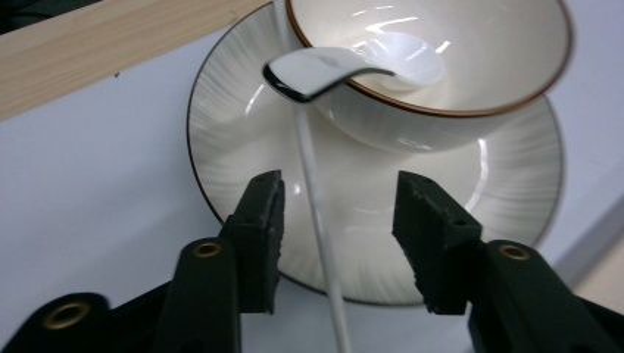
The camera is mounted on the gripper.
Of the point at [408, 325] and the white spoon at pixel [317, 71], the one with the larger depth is the point at [408, 325].
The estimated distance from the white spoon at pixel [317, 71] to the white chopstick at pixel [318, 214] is 3.1 inches.
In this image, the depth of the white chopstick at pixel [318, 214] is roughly 6.0 inches.
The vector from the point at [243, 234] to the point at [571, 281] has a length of 6.8 inches.
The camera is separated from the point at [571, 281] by 6.2 inches.
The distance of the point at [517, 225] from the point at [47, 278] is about 8.5 inches.
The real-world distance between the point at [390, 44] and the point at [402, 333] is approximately 5.6 inches.
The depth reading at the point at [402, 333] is 5.7 inches.
